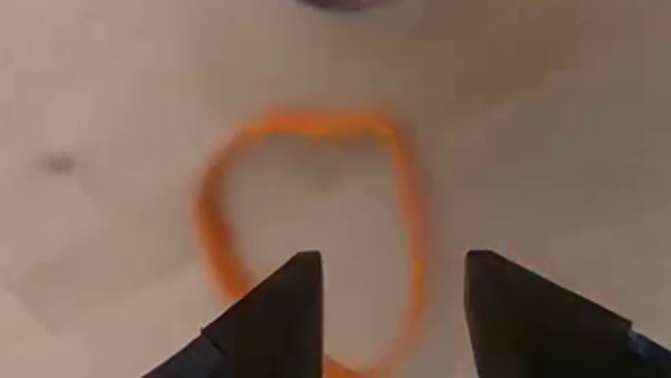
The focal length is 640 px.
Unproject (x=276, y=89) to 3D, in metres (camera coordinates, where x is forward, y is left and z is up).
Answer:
(0.122, 0.011, 0.019)

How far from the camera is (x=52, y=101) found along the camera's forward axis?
0.430 ft

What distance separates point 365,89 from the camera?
0.390 feet

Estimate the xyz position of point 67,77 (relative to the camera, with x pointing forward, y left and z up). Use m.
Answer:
(0.128, 0.054, 0.023)

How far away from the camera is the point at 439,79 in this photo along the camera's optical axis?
0.12 meters

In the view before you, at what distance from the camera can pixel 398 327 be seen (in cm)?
14.4

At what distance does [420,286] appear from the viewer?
138 millimetres

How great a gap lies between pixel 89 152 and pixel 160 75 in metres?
0.03

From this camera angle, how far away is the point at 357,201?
0.13 m

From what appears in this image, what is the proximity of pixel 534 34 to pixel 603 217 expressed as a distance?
39 mm

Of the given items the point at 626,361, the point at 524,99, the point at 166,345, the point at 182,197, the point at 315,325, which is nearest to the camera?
the point at 626,361

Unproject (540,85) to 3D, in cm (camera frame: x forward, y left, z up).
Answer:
(11.4, -3.7, 1.8)

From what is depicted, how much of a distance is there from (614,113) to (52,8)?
0.352 ft

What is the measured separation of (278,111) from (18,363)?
0.11 m

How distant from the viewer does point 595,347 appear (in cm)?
7.2

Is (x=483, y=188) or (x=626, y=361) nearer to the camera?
(x=626, y=361)

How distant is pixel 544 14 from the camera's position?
108 millimetres

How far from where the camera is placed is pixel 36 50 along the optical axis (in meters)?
0.13

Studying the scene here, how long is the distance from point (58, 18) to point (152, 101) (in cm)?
2.4

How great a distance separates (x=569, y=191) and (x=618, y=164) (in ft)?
0.03

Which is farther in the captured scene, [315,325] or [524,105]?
[524,105]

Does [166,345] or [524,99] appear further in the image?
[166,345]

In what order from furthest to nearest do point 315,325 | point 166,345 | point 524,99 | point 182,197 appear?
point 166,345 → point 182,197 → point 524,99 → point 315,325
